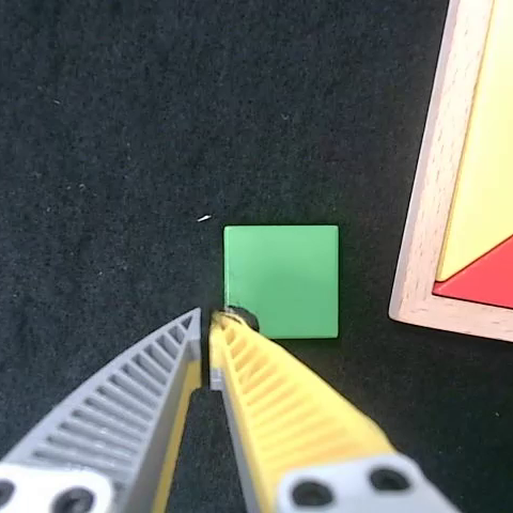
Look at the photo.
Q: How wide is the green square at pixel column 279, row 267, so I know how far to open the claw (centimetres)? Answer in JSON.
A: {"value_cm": 3.4}
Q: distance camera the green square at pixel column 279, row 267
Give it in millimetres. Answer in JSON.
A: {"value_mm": 149}
